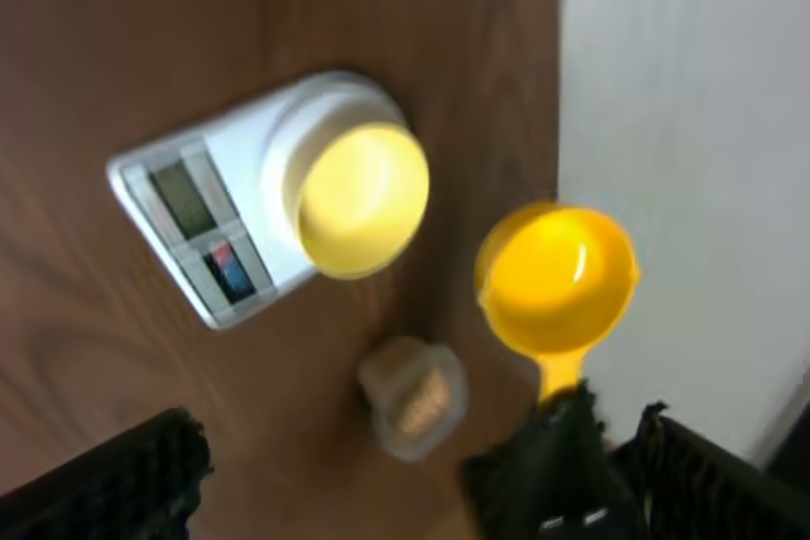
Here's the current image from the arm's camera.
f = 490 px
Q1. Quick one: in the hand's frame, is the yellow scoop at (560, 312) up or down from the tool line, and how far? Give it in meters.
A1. Down: 0.043 m

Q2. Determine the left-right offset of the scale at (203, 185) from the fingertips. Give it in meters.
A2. Left: 0.152 m

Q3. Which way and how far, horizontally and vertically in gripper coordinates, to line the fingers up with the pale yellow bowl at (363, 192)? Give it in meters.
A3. Left: 0.049 m and down: 0.048 m

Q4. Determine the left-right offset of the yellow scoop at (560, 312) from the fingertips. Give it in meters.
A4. Right: 0.064 m

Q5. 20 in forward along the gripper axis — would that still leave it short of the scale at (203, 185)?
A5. No

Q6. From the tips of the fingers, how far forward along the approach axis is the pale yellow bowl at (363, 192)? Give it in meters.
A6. 0.323 m

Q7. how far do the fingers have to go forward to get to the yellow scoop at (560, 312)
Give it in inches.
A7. 4.8 in

